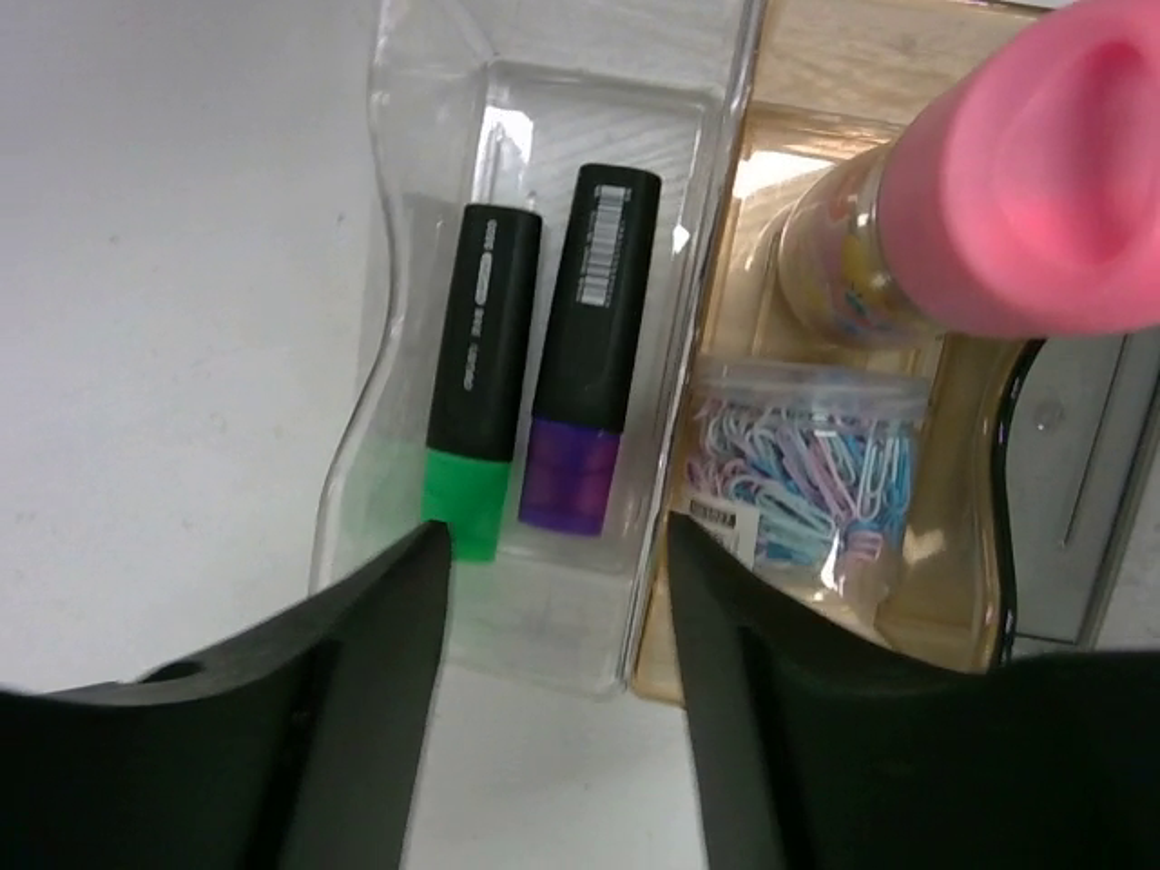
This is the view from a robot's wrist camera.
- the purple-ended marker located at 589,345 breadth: 2.5 cm
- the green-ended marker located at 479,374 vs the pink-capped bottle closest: the pink-capped bottle
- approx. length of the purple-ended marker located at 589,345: 10.3 cm
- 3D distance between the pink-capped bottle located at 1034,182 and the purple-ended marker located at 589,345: 12.2 cm
